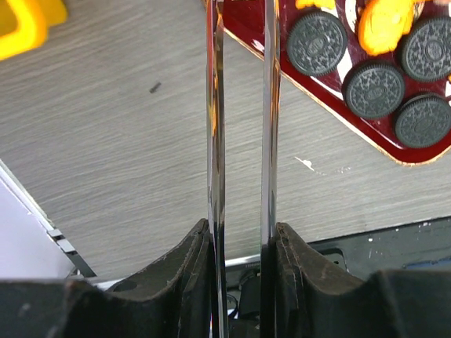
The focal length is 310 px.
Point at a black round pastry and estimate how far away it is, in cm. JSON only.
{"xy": [316, 46], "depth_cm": 23.0}
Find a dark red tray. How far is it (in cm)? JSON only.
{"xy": [243, 15], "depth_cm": 23.4}
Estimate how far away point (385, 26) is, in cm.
21.3
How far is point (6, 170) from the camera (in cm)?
34.6
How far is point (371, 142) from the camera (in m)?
0.260
